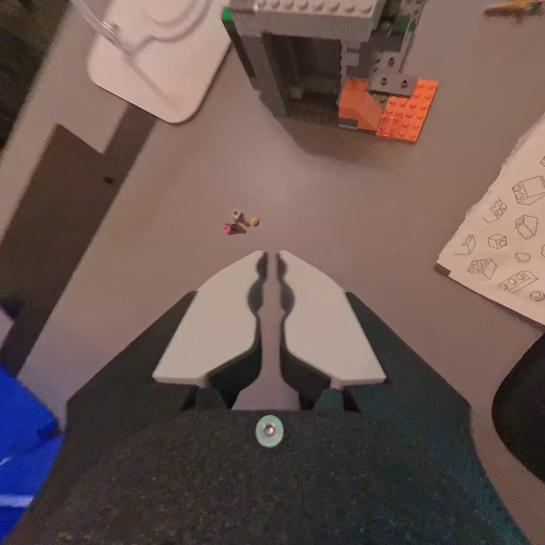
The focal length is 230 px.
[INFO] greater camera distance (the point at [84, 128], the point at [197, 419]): the point at [84, 128]
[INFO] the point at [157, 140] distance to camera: 25.7 centimetres
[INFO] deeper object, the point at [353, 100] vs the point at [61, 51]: the point at [61, 51]
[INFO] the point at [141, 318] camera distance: 26.3 centimetres
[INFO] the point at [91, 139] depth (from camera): 28.2 centimetres
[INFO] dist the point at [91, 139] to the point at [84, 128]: 1.9 centimetres
